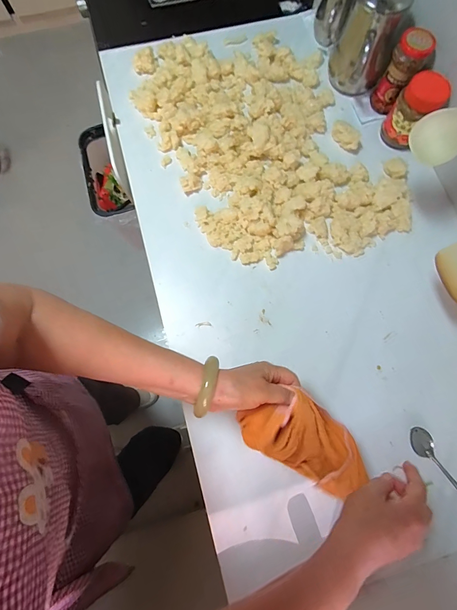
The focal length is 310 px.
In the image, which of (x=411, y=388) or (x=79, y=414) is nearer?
(x=411, y=388)

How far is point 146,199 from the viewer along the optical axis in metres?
0.626

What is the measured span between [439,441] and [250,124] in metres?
0.664

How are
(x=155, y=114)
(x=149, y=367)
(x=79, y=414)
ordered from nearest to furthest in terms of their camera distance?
(x=149, y=367), (x=79, y=414), (x=155, y=114)

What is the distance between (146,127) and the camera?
2.125 feet

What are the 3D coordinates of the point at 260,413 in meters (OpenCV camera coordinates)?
(0.040, 0.136, 0.393)

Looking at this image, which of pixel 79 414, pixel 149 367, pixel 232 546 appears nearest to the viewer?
pixel 149 367

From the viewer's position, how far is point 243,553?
1.520ft

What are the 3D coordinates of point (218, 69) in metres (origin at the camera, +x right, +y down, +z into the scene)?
(-0.021, -0.498, 0.666)

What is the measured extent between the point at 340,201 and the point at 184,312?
358 millimetres

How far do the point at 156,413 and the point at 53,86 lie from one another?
1694 mm

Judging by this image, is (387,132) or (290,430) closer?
(290,430)

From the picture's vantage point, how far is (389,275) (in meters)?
0.581

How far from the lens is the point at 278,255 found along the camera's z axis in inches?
22.71

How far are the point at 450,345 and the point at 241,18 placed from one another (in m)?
0.829

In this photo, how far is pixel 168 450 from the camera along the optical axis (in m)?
1.044

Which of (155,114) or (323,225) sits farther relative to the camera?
(155,114)

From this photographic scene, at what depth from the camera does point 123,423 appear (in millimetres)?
1203

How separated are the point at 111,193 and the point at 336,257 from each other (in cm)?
60.6

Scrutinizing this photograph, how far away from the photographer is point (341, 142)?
0.638 m

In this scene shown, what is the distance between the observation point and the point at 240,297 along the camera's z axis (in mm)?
562

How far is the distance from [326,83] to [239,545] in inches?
35.56

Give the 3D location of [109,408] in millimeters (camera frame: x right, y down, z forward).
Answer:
(-423, 368, 1115)
